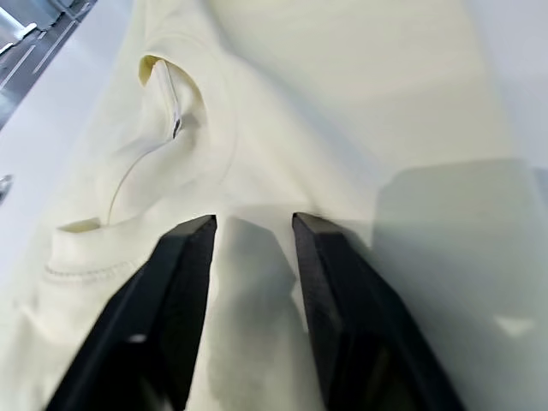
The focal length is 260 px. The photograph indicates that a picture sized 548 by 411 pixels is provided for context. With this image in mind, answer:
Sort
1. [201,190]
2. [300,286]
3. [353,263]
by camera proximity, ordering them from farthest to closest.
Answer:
[201,190]
[300,286]
[353,263]

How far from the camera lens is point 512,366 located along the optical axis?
71 millimetres

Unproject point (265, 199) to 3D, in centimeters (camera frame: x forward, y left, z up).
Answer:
(10.9, 0.3, 0.8)

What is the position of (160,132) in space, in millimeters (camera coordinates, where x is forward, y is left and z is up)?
(162, 70, 53)

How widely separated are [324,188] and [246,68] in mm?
89

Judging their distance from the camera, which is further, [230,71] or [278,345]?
[230,71]

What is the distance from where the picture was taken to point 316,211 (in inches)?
3.90

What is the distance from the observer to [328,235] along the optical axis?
0.073 meters

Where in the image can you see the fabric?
(342, 103)

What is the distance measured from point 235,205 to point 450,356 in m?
0.091

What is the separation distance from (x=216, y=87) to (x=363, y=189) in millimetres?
106

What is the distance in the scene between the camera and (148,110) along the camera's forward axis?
17.9 cm

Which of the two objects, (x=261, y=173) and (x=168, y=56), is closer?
(x=261, y=173)

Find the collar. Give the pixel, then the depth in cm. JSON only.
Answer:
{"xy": [167, 95], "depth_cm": 16.5}

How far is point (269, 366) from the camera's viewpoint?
0.085 m

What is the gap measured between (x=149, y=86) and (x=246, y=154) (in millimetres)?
112

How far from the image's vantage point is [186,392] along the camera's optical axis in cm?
6.9

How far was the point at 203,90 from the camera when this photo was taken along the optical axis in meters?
0.151

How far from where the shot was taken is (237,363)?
0.089 meters
